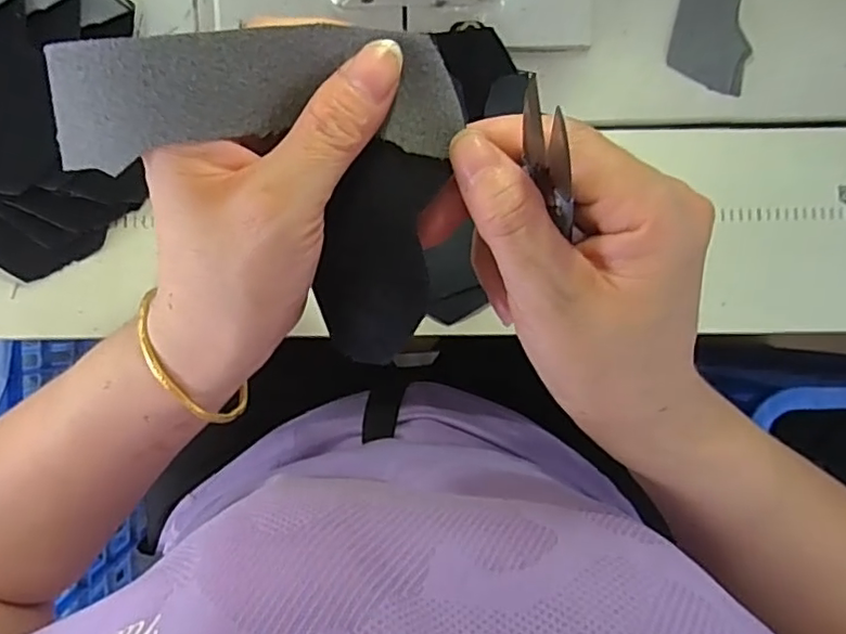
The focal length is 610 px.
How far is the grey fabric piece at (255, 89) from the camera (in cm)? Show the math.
Endpoints: (52, 108), (455, 87)
True span ≈ 12.2 cm
Span in pixels = √((455 - 52)² + (108 - 87)²) = 404 px
Distance = focal length × true span / span in pixels = 610 × 12.2 / 404 = 18.4 cm
